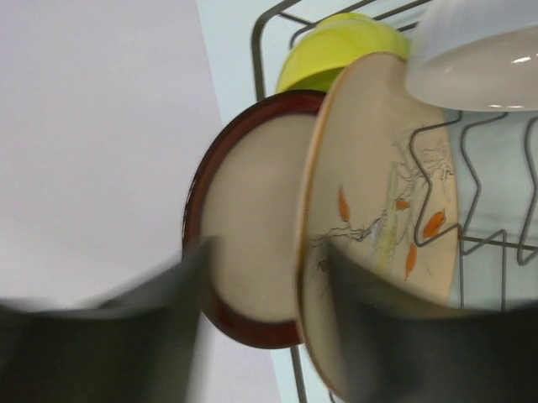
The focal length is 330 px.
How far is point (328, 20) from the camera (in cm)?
23.1
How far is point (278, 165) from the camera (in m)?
0.24
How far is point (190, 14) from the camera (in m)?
0.51
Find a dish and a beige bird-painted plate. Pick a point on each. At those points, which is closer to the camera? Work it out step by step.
Dish: pixel (346, 37), depth ≈ 20.6 cm
Beige bird-painted plate: pixel (376, 171), depth ≈ 18.0 cm
Comparison: 18.0 < 20.6
Closer: beige bird-painted plate
